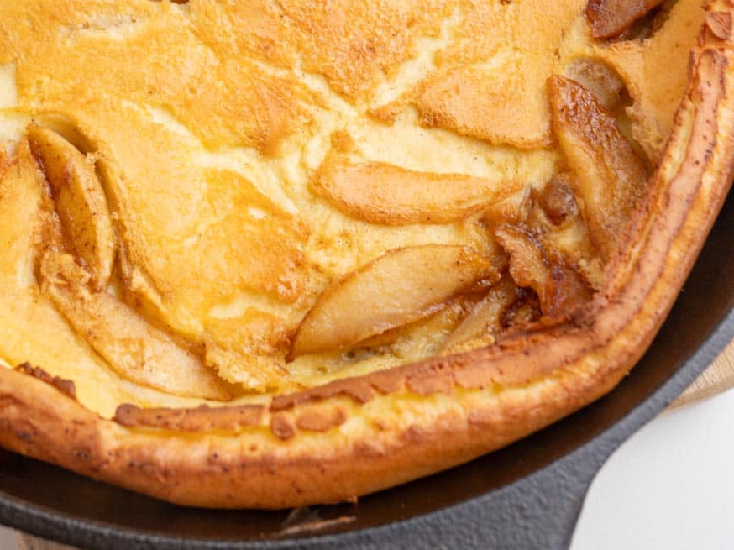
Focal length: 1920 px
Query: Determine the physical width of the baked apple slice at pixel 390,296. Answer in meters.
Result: 0.020
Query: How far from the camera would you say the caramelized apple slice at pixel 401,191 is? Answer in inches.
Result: 22.1
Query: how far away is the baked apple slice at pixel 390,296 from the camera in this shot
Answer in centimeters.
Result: 54.4
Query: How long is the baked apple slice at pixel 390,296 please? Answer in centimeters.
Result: 6.0
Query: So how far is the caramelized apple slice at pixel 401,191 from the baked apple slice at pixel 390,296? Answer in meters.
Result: 0.033
